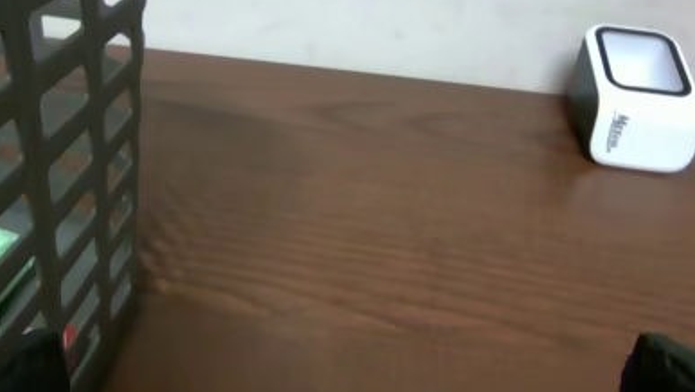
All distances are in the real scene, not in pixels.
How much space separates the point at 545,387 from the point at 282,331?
0.448 ft

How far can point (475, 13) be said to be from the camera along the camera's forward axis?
0.554m

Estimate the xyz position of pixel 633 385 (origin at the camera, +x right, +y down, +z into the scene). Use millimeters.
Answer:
(46, 31, 96)

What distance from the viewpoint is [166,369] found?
0.282 meters

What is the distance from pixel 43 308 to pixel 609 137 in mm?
431

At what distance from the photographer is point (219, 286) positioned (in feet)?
1.081

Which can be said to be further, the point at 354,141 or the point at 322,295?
the point at 354,141

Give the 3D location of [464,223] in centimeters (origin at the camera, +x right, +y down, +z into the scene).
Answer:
(8.0, 1.9, 40.4)

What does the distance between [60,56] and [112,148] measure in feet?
0.189

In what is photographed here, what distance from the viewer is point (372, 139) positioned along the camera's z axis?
482mm

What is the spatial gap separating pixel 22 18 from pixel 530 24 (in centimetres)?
50.9

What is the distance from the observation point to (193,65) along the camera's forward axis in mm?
563

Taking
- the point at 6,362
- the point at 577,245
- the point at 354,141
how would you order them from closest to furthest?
1. the point at 6,362
2. the point at 577,245
3. the point at 354,141

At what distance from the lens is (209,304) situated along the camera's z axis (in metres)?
0.319

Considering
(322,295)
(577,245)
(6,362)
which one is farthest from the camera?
(577,245)

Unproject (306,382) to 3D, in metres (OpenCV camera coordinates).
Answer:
(-0.020, 0.089, 0.287)

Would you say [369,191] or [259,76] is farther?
[259,76]

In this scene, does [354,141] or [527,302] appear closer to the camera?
[527,302]

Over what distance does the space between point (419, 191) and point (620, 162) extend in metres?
0.186

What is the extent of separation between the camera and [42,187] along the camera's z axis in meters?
0.166

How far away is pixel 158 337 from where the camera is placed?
297 millimetres

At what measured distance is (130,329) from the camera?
0.298 meters

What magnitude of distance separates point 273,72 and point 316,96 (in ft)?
0.199
